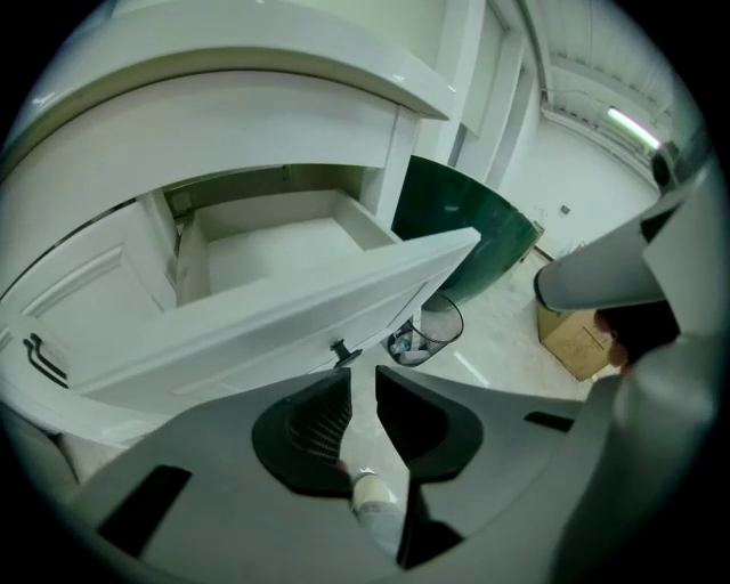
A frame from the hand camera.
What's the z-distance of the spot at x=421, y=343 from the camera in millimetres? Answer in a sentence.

That's 680 mm.

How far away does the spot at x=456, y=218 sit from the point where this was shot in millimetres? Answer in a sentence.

The camera is 387 mm from the spot at x=456, y=218.

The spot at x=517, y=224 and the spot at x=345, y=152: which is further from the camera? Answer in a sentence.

The spot at x=517, y=224 lies farther out.

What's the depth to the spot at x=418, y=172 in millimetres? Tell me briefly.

Somewhere near 362 mm.

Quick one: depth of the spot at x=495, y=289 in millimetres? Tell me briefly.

Roughly 1164 mm.

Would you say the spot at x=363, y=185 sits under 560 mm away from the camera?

Yes

